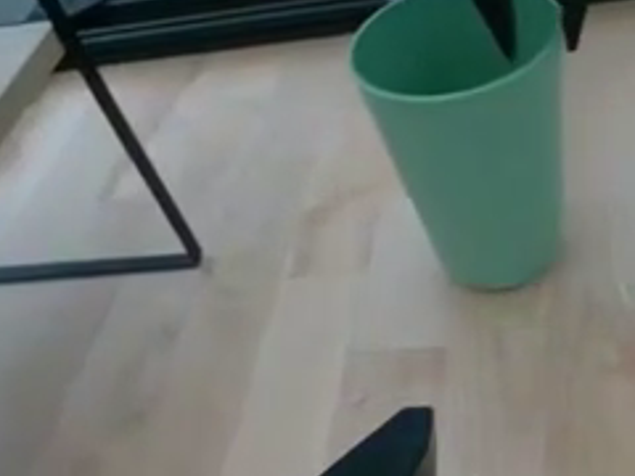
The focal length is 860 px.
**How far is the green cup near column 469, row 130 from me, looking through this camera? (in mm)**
I'd estimate 318 mm.

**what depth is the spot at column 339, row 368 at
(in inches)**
15.6 in.

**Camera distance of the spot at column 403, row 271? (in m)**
It's roughly 0.430 m from the lens.

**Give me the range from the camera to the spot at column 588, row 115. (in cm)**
47.3 cm or so.

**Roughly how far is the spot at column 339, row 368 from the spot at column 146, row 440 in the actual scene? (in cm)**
approx 9.3 cm

